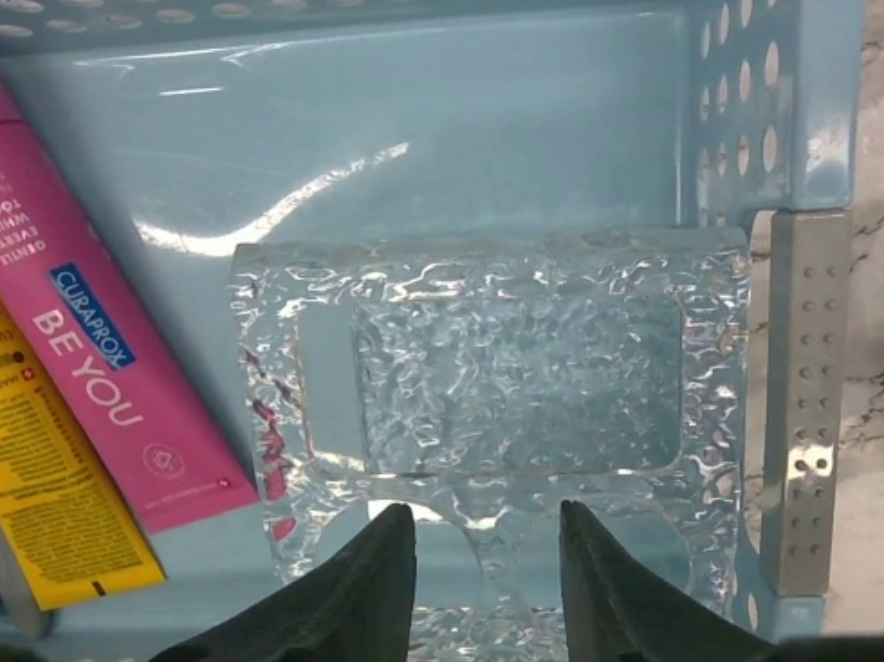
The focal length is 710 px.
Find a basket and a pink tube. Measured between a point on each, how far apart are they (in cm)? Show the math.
Basket: pixel (798, 100), depth ~ 12.2 cm
Pink tube: pixel (76, 334), depth ~ 20.2 cm
Difference across the image ~ 17.9 cm
Depth difference = 20.2 - 12.2 = 8.0 cm
Distance = sqrt(difference across the image**2 + depth difference**2) = sqrt(17.9**2 + 8.0**2) = 19.6 cm
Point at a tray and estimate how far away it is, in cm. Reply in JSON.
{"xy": [491, 352], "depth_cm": 13.8}
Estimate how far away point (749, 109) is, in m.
0.146
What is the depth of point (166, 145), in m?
0.209
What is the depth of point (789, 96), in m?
0.125
